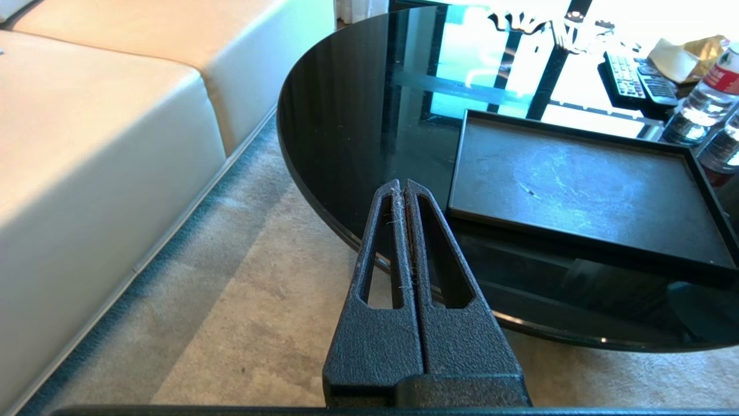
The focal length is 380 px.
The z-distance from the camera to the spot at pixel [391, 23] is 91.0 cm.
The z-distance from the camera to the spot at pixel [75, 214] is 60.5 cm.
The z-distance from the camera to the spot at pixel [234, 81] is 94.5 cm.
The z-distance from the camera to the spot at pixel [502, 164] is 56.8 cm.
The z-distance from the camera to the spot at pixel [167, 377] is 77.9 cm.
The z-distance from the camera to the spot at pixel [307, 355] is 81.4 cm.
